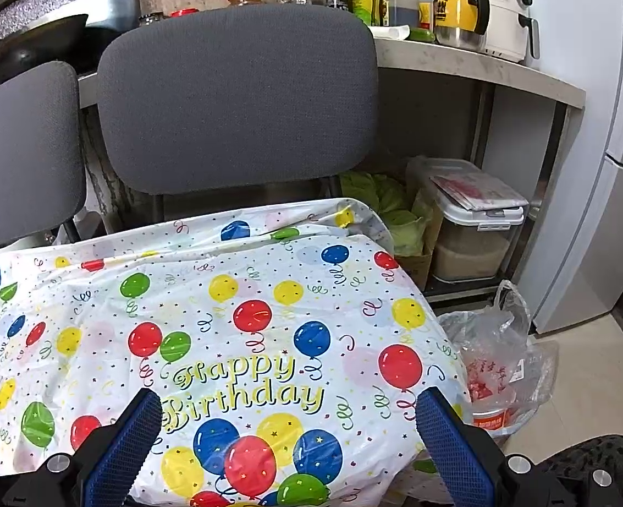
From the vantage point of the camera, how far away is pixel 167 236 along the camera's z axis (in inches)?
19.48

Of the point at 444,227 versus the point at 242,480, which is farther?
the point at 444,227

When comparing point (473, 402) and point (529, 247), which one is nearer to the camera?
point (473, 402)

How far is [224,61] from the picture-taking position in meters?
0.397

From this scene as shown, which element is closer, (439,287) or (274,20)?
(274,20)

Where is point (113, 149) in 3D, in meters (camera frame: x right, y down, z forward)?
(-0.278, -0.160, 0.413)

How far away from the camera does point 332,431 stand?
9.99 inches

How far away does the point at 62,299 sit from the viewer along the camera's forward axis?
38.5 cm

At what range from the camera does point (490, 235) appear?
833mm

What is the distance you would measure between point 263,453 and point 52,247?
50.4 cm

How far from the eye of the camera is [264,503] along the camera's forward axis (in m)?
0.222

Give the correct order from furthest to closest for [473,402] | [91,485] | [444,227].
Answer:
[444,227] → [473,402] → [91,485]

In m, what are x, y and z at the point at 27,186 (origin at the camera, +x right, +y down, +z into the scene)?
(-0.431, -0.123, 0.381)

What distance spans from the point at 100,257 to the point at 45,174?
16.6 centimetres

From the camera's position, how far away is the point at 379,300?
37.9 cm

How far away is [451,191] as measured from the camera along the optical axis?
82.4cm

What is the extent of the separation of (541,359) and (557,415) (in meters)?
0.380

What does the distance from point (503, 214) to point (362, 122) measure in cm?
54.4

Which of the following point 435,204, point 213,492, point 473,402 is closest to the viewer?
point 213,492

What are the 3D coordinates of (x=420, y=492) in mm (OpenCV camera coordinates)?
(146, 292, 331)

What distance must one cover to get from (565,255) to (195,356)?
0.945m

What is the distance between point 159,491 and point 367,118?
0.504m

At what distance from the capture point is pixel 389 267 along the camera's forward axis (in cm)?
42.7
